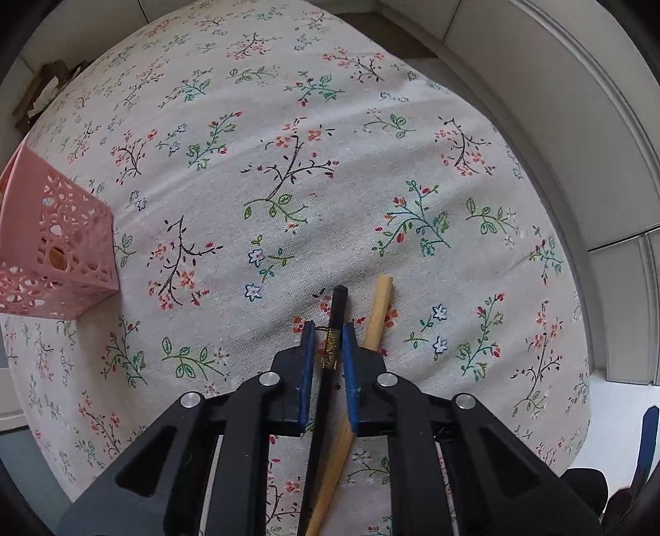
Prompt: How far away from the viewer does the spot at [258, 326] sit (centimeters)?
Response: 11.1

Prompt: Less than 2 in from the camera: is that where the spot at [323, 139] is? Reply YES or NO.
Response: NO.

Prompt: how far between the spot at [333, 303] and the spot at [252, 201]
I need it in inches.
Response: 2.5

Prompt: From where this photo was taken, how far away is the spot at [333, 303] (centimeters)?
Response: 11.3

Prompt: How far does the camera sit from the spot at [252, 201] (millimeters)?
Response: 120

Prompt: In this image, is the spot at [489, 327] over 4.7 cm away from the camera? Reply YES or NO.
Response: YES.

